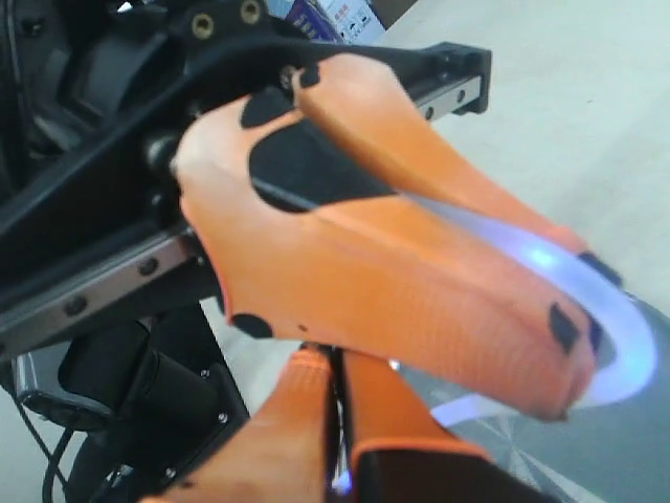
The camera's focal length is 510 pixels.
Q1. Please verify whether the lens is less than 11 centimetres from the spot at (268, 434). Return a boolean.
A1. True

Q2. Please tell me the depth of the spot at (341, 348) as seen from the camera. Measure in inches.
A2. 4.1 inches.

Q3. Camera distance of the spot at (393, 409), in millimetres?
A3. 82 millimetres.

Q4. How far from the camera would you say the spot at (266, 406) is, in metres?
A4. 0.084 metres.

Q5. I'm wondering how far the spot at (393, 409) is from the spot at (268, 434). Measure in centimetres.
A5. 2.0 centimetres.

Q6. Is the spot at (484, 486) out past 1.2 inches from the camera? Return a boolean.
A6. True

